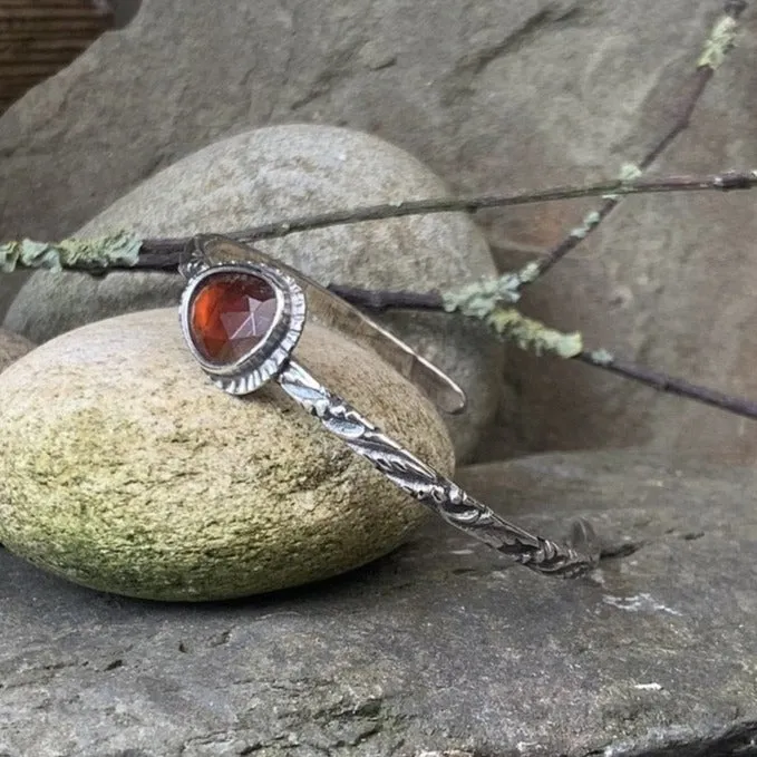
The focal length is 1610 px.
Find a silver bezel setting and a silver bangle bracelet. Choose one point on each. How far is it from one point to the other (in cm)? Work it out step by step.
Silver bezel setting: at (268, 345), depth ≈ 18.1 cm
Silver bangle bracelet: at (270, 356), depth ≈ 18.1 cm
Difference in the image plane ≈ 0.1 cm
Depth difference = 18.1 − 18.1 = 0.0 cm
Total distance = √(difference in the image plane² + depth difference²) = √(0.1² + 0.0²) = 0.1 cm
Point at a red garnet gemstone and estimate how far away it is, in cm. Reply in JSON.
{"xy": [231, 316], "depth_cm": 18.6}
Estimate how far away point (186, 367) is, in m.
0.190
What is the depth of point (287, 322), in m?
0.181
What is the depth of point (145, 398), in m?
0.185
